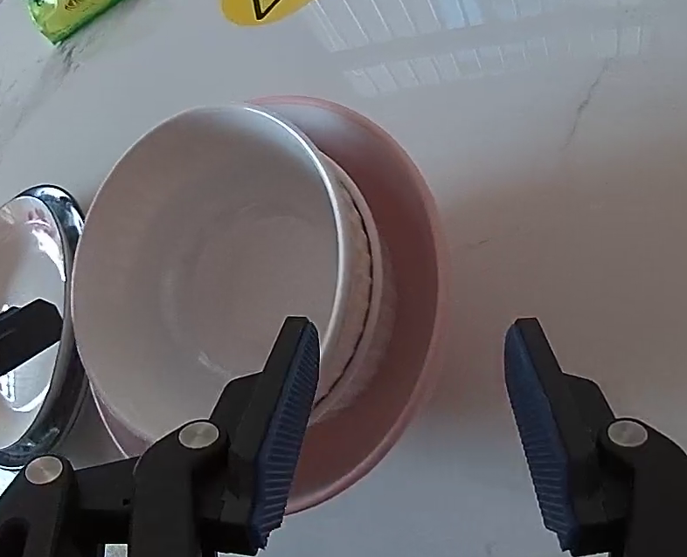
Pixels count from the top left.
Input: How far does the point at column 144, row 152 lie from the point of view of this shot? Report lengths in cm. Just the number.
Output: 19.0
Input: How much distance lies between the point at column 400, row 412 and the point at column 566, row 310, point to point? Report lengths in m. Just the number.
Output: 0.100
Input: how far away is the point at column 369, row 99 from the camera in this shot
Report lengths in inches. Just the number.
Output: 11.0
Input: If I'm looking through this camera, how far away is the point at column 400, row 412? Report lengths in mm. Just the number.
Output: 153
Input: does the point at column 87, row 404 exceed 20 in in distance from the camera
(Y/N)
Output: N
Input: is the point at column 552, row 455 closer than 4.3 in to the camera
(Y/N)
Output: Y
